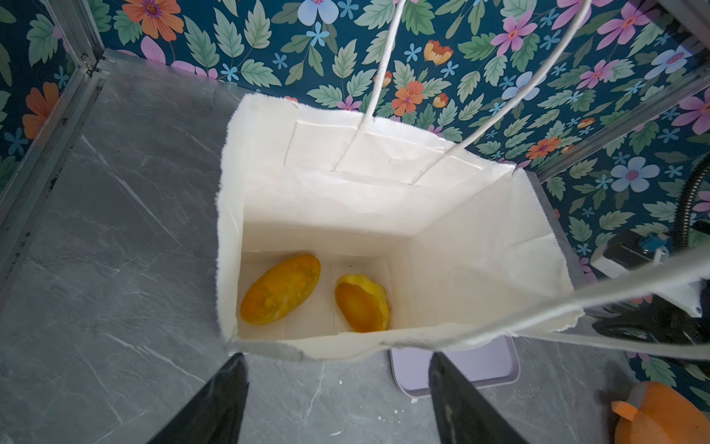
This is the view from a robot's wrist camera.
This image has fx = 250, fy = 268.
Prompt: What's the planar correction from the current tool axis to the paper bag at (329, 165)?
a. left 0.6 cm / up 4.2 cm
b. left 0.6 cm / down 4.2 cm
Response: a. left 0.6 cm / up 4.2 cm

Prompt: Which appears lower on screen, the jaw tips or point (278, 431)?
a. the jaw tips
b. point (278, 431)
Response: b. point (278, 431)

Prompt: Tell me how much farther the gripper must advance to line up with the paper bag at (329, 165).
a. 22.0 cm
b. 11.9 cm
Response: b. 11.9 cm

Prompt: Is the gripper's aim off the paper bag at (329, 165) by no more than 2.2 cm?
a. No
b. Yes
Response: a. No

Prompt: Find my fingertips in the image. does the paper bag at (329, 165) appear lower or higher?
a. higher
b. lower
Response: a. higher

